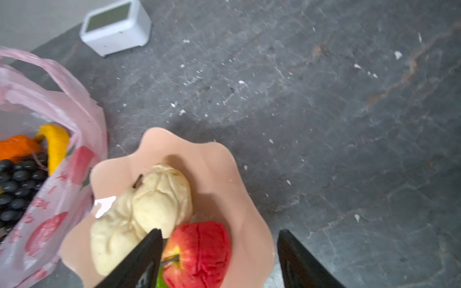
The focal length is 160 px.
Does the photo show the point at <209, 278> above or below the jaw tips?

below

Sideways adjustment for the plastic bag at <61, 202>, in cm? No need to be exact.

left: 21 centimetres

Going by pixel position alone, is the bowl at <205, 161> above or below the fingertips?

above

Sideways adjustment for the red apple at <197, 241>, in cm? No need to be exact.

left: 2 centimetres

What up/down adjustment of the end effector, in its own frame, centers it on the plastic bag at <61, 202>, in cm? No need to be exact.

down: 8 centimetres

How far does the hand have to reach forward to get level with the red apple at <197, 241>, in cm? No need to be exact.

approximately 4 centimetres

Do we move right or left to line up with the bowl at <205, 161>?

left

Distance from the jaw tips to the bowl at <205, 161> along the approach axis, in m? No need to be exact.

approximately 0.11 metres

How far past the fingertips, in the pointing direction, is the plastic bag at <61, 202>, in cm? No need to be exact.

approximately 10 centimetres

